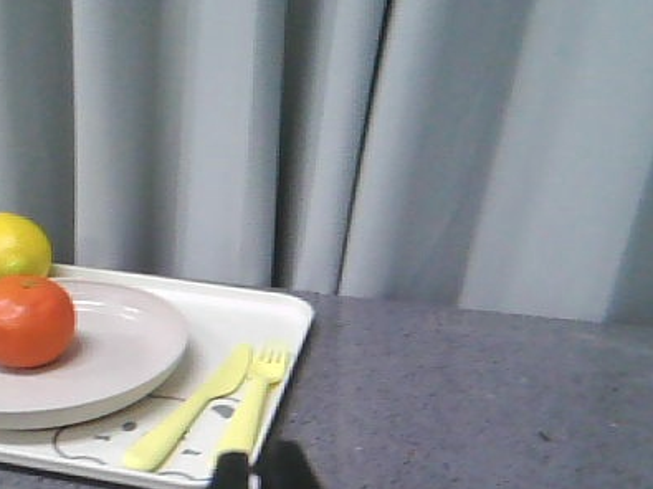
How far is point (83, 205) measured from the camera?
72.8 cm

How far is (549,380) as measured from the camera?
61.1 centimetres

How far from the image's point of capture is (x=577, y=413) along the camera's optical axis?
0.57 metres

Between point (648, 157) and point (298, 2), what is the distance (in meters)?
0.30

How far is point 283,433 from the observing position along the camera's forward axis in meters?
0.51

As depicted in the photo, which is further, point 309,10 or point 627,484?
point 309,10

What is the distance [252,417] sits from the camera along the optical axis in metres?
0.51

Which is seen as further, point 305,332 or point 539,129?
point 539,129

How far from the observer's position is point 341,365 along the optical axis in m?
0.60

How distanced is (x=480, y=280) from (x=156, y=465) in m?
0.38

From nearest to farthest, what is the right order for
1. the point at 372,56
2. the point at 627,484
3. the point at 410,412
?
the point at 627,484, the point at 410,412, the point at 372,56

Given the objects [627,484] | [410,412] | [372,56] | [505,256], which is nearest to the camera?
[627,484]

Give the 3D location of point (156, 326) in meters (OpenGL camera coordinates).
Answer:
(-0.131, -0.063, -0.618)

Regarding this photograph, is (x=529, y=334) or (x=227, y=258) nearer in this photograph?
(x=529, y=334)

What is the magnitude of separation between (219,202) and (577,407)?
0.34 metres

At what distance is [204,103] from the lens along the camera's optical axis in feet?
2.24

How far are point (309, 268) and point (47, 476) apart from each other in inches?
13.10

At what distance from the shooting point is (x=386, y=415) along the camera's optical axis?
545 millimetres

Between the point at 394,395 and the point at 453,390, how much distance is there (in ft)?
0.14

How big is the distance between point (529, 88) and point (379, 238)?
0.17 m

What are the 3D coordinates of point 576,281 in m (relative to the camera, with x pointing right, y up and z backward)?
(0.210, -0.032, -0.715)

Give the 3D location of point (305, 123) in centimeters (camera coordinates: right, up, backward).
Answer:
(-1.9, 10.2, -69.4)

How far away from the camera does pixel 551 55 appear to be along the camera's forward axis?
2.159ft
